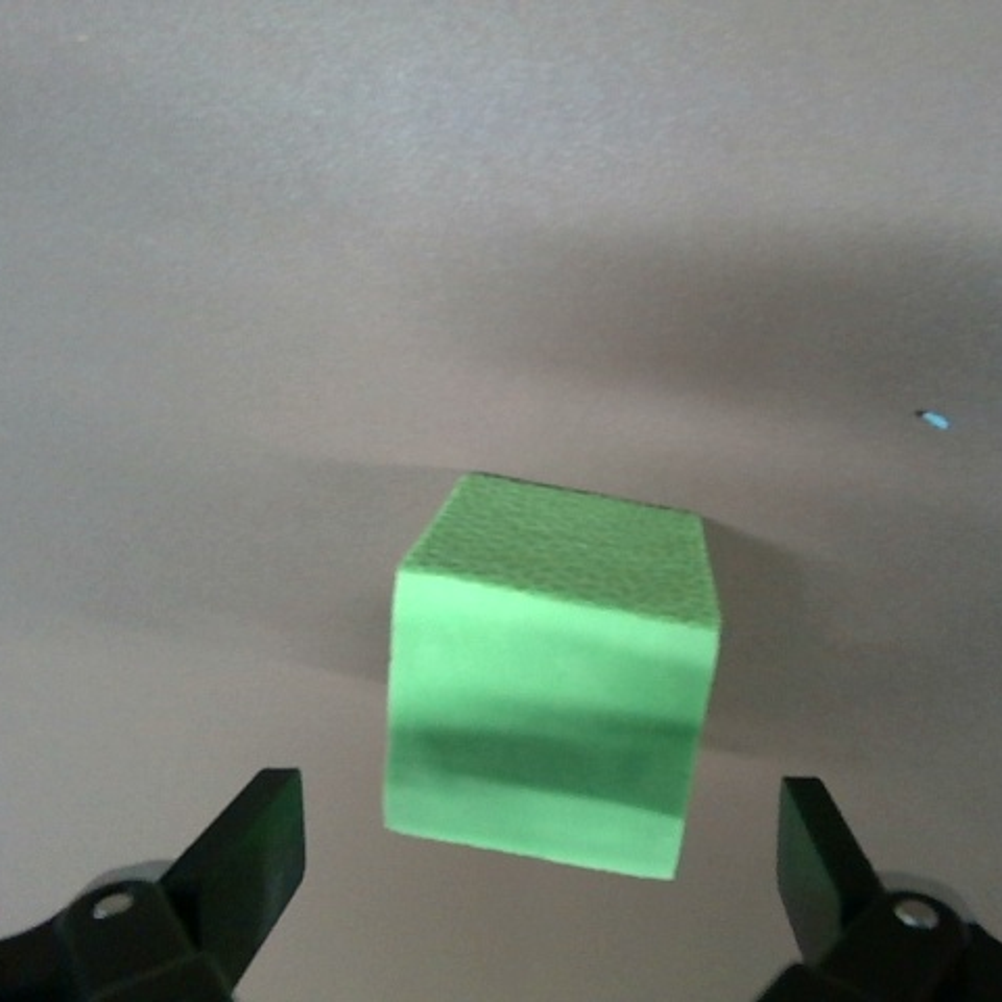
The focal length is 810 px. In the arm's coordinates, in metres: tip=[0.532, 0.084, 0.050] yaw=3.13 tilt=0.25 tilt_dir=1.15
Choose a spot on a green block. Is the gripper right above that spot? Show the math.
Green block: at (556, 621)
Spot straight below the gripper: (542, 815)
Gap right in the picture ≈ 0.005 m
Gap up in the picture ≈ 0.045 m
Picture right, in the arm's axes = (cos(yaw), sin(yaw)) = (cos(3.13), sin(3.13)) = (-1.000, 0.012)
Picture up, in the arm's axes = (-sin(yaw), cos(yaw)) = (-0.012, -1.000)
Move = gap right · picture right + gap up · picture up = 0.005 · (-1.000, 0.012) + 0.045 · (-0.012, -1.000) = (-0.006, -0.045) m
Target = tip + move = (0.532, 0.084) + (-0.006, -0.045) = (0.526, 0.039) m
Length of the move = √((-0.006)² + (-0.045)²) = 0.045 m
Lined up (within 0.02 m)? 0.045 ≥ 0.02, so no
